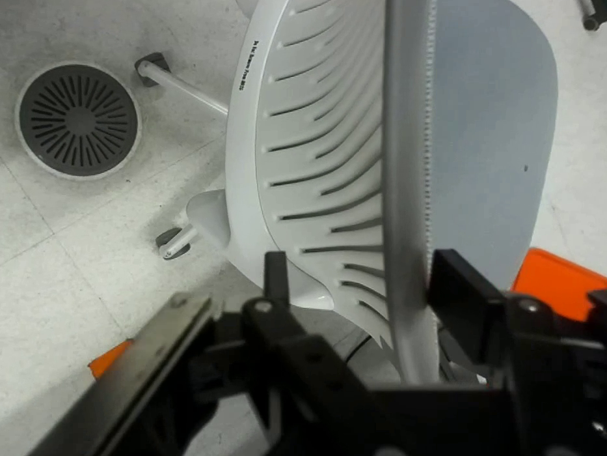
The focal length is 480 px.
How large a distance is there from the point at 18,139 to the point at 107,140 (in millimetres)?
169

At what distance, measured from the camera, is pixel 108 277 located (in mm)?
1021

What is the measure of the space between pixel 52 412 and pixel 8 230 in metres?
0.397

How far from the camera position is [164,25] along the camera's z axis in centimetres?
102.7

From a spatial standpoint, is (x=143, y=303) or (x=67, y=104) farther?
(x=143, y=303)

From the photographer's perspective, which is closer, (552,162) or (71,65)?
(71,65)

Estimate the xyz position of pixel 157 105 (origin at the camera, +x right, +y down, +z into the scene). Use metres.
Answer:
(-0.321, -0.270, 1.035)

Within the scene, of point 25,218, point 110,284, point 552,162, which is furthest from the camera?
point 552,162

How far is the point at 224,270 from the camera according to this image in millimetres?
1118

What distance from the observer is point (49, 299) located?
97.8 cm

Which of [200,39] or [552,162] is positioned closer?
[200,39]

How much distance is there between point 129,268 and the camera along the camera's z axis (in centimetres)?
103.5

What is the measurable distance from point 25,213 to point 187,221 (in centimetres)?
32.9

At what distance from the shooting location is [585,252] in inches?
61.92

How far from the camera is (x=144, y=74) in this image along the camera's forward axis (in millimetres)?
1012

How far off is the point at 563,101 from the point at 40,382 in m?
1.593

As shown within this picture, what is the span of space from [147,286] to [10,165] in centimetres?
37.1

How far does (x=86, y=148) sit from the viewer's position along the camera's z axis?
3.219ft

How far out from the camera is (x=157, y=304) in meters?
1.065

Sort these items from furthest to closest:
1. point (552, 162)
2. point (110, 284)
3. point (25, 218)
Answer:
1. point (552, 162)
2. point (110, 284)
3. point (25, 218)

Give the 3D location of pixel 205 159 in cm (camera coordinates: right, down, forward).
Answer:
(-22.5, -15.7, 108.3)

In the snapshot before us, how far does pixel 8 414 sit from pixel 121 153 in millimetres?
594

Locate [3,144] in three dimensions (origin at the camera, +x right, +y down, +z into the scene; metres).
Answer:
(-0.600, -0.167, 0.928)
